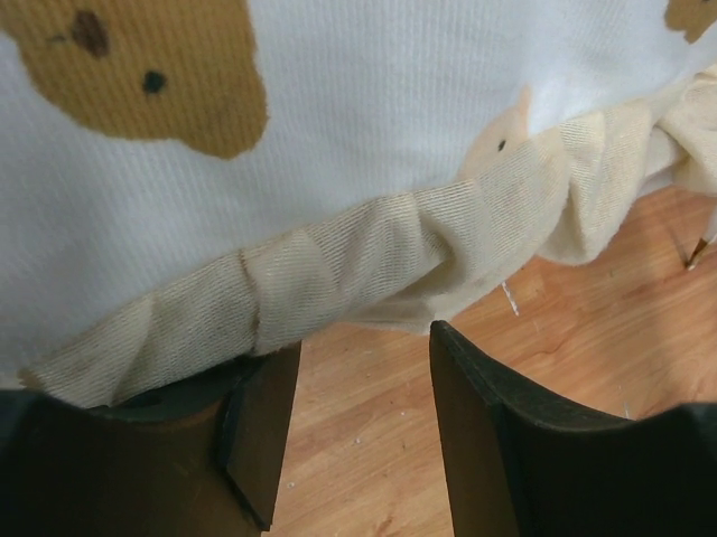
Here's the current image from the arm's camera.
Operator: Estimate how far from the lens pixel [397, 29] is.
a. 7.6 centimetres
b. 24.4 centimetres
c. 13.6 centimetres
d. 43.8 centimetres
Robot: a
Operator: Guess how far pixel [247, 252] is from the lens.
a. 22.1 centimetres
b. 5.1 centimetres
c. 13.5 centimetres
d. 8.3 centimetres
Robot: d
Operator: Would pixel [446, 220] be farther from the viewpoint than pixel [350, 479]?
a. No
b. Yes
Robot: a
